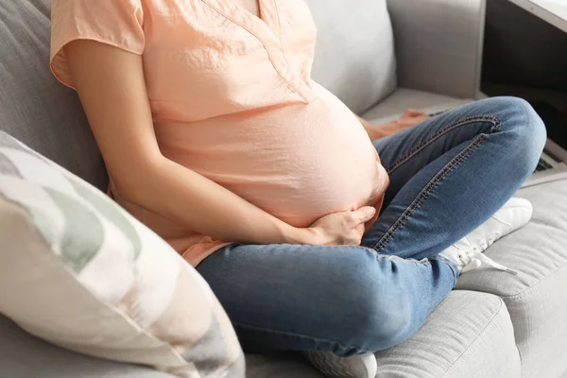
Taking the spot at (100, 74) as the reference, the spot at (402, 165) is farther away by 37 cm.
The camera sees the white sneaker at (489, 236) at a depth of 197 cm.
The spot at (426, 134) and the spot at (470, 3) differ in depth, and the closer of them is the spot at (426, 134).
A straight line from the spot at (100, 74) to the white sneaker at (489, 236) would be 79 cm long.
